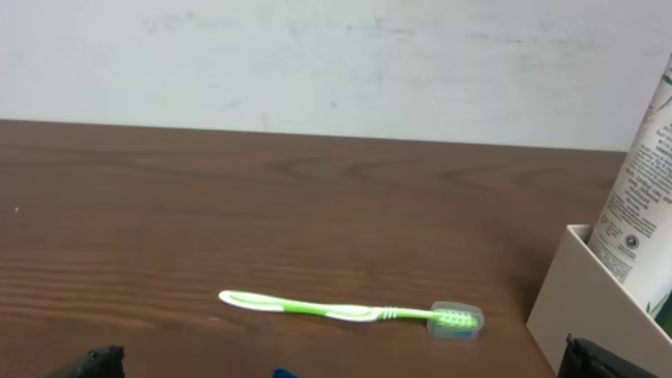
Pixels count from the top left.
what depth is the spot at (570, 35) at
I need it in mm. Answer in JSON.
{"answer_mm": 563}
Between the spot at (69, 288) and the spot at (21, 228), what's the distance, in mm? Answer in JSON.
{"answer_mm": 106}
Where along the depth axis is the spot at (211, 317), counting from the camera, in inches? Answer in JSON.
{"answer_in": 12.8}
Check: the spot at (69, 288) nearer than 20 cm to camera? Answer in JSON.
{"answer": false}
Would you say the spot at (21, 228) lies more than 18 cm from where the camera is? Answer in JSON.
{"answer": true}
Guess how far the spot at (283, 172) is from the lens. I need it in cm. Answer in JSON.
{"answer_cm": 52.2}
